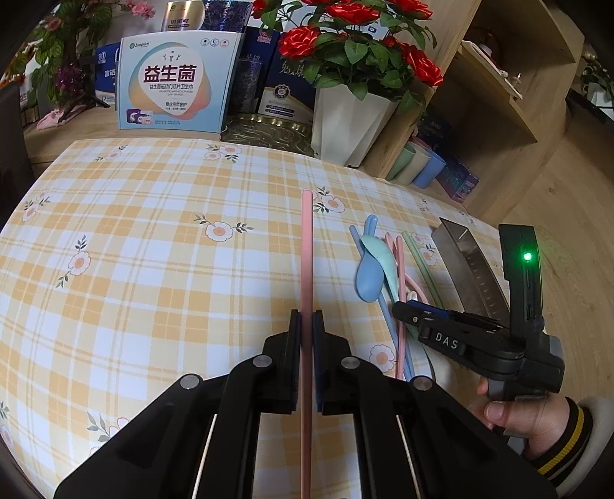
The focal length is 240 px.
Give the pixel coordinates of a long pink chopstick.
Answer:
(307,250)

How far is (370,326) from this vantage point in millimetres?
232

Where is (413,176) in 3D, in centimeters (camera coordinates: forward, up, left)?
(55.0, 20.6, -28.3)

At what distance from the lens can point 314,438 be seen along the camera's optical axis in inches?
5.75

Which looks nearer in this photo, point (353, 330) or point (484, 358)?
point (484, 358)

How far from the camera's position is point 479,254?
1.171 feet

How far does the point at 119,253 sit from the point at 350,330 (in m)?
0.25

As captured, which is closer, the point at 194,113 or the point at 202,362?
the point at 202,362

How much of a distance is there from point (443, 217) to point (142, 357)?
58.8 centimetres

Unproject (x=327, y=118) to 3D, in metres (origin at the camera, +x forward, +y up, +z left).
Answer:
(0.403, 0.266, -0.042)

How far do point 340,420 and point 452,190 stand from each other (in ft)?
2.48

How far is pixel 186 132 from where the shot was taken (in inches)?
16.38

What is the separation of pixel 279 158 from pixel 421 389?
400 mm

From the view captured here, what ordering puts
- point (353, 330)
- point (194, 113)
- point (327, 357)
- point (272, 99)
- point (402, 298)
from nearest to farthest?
point (327, 357) → point (353, 330) → point (402, 298) → point (194, 113) → point (272, 99)

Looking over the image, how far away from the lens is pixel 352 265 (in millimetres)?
279

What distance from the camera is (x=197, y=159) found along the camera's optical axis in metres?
0.32

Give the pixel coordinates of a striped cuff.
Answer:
(565, 447)

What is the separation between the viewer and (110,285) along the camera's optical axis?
164 millimetres

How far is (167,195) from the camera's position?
0.25 metres
